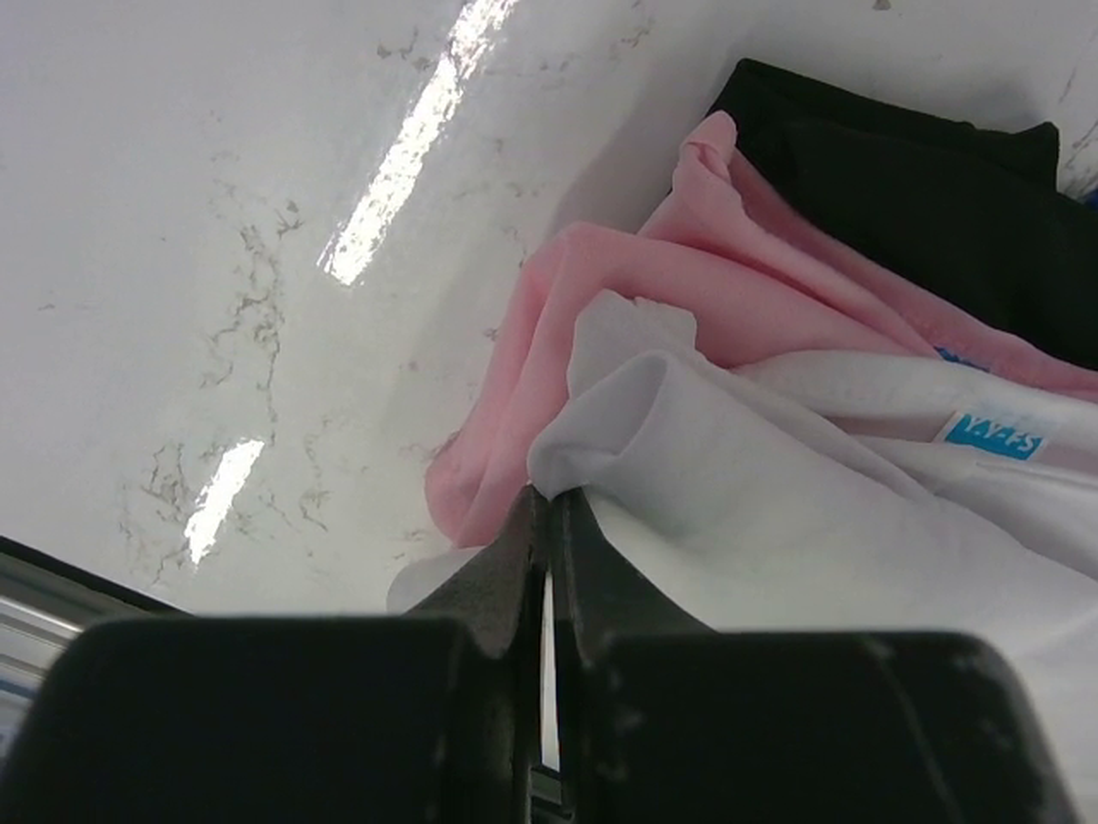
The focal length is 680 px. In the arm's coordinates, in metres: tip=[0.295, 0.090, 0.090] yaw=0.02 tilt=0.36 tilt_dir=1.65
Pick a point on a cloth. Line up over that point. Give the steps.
Cloth: pixel (1004, 248)
Where the gripper would land: (559, 347)
Error right in the image ≈ 0.110 m
Error up in the image ≈ 0.044 m
Image right, in the arm's axes = (cos(yaw), sin(yaw)) = (cos(0.02), sin(0.02)) = (1.000, 0.020)
Image up, in the arm's axes = (-sin(yaw), cos(yaw)) = (-0.020, 1.000)
Move = error right * image right + error up * image up = 0.110 * (1.000, 0.020) + 0.044 * (-0.020, 1.000) = (0.109, 0.046) m
Target = tip + move = (0.295, 0.090) + (0.109, 0.046) = (0.404, 0.136) m
Length of the move = sqrt(0.109^2 + 0.046^2) = 0.118 m
Lined up to begin with (within 0.02 m)? 0.118 >= 0.02, so no
